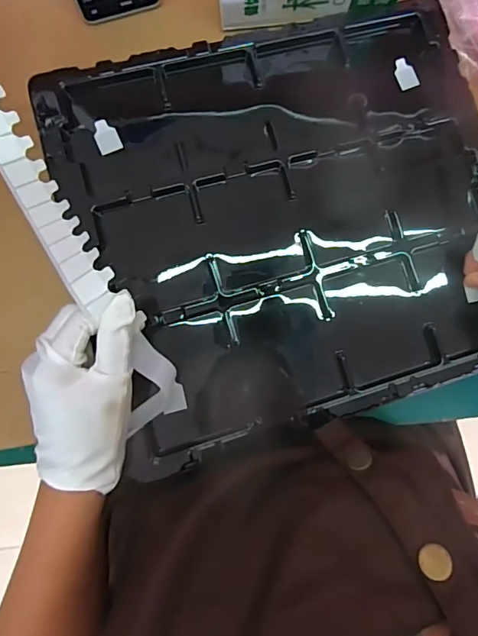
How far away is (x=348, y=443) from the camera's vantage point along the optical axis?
31.9cm

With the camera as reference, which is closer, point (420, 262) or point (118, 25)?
point (420, 262)

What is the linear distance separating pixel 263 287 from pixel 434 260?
152 millimetres

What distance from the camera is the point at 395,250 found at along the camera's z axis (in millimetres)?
369

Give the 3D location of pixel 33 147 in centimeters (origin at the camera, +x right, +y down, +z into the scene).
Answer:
(-16.2, -14.0, 36.0)

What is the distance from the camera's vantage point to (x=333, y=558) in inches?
10.11

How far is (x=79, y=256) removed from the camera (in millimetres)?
334

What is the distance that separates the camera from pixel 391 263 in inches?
14.52

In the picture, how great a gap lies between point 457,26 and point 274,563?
0.480 meters

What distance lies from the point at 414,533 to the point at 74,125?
378mm

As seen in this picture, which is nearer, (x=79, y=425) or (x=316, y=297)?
(x=79, y=425)

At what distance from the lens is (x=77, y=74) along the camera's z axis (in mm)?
360

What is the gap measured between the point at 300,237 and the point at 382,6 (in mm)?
260

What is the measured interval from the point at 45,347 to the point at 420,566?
0.860 ft

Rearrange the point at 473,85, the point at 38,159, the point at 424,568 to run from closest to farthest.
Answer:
the point at 424,568
the point at 38,159
the point at 473,85

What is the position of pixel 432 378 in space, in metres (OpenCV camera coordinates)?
(0.161, 0.046, 0.364)

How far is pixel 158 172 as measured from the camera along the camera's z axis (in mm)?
385

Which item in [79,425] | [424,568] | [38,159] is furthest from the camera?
[38,159]

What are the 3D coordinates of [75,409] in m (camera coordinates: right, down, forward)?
(-0.107, 0.057, 0.324)

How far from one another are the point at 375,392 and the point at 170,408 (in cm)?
16.3

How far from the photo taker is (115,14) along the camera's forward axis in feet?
1.351

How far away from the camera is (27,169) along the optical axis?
0.358m
